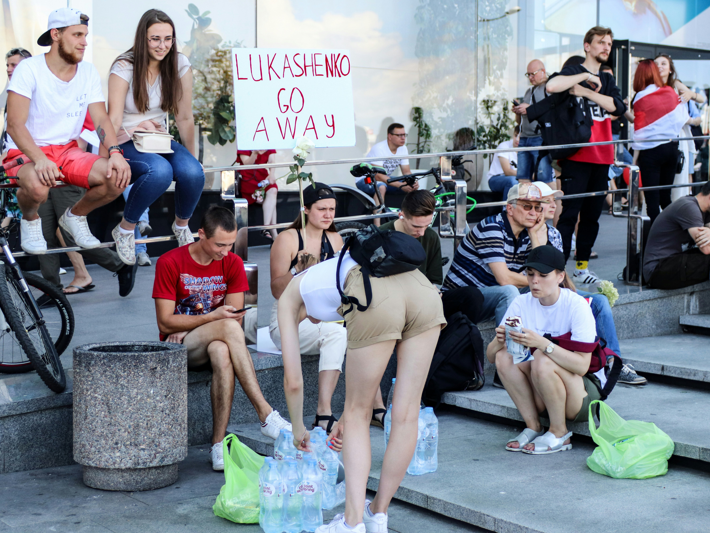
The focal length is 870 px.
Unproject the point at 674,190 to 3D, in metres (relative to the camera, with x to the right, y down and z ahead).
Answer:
(3.15, -0.75, 8.61)

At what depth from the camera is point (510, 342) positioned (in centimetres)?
467

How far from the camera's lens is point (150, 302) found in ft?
22.4

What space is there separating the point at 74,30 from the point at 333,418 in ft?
8.48

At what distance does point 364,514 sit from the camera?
145 inches

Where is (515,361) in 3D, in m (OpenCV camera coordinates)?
(0.88, 0.52, 4.76)

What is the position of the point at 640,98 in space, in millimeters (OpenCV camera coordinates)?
(2809, -1651, 8590)

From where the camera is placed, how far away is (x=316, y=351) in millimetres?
5221

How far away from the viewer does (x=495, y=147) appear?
12256 millimetres

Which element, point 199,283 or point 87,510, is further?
point 199,283

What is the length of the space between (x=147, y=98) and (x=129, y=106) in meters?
0.13

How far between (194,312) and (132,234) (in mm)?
633

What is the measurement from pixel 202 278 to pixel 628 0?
1120cm

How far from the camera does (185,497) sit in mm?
4322

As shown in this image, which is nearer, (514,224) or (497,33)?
(514,224)

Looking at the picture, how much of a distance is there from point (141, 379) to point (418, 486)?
4.75 ft

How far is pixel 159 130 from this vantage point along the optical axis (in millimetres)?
5336

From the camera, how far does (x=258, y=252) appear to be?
9938 mm

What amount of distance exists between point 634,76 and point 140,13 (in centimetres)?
515

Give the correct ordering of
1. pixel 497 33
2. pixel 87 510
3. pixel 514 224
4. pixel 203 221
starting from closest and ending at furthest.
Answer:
pixel 87 510 → pixel 203 221 → pixel 514 224 → pixel 497 33

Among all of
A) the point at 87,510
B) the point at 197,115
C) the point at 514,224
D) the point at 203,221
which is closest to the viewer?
the point at 87,510

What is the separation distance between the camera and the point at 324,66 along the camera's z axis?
5475 millimetres

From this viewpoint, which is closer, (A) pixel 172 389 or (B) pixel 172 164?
(A) pixel 172 389
